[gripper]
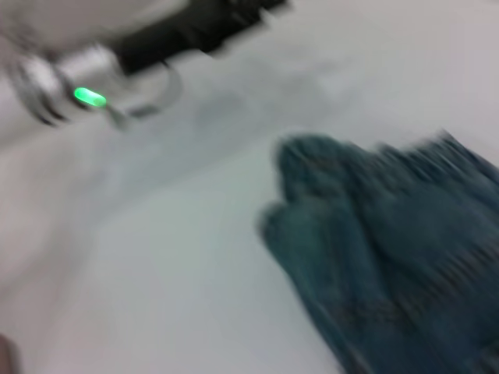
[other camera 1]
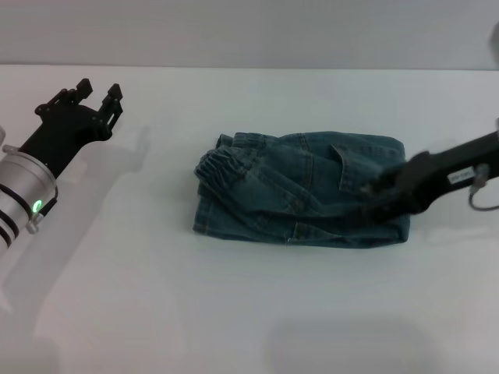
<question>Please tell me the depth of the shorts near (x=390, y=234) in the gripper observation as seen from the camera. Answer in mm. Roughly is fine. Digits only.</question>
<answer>328</answer>
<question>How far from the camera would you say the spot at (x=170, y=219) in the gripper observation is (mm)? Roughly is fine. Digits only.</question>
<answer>451</answer>
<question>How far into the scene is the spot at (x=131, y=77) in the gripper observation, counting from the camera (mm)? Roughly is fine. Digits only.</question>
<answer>396</answer>
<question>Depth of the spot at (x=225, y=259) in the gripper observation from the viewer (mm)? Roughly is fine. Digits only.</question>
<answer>395</answer>
